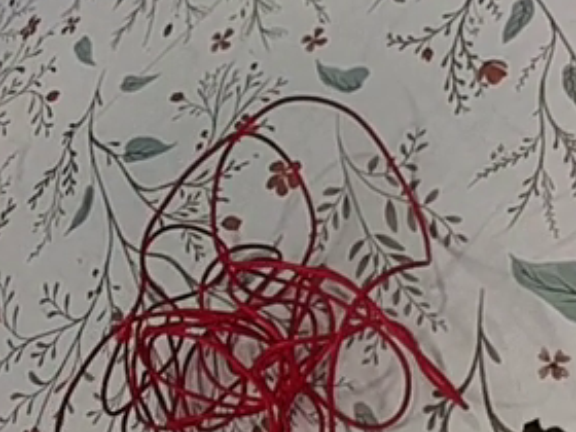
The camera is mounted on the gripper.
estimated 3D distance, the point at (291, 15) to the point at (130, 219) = 12.2 cm
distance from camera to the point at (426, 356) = 22.8 cm
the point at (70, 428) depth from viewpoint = 28.9 cm
